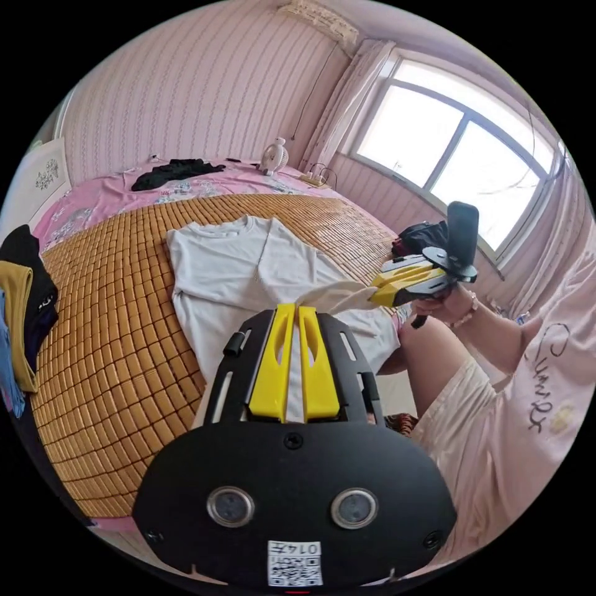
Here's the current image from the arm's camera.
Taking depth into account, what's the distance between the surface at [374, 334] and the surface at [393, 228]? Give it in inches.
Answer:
70.6 inches
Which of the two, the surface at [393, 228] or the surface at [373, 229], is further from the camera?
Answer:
the surface at [393, 228]
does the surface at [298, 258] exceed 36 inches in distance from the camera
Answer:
no
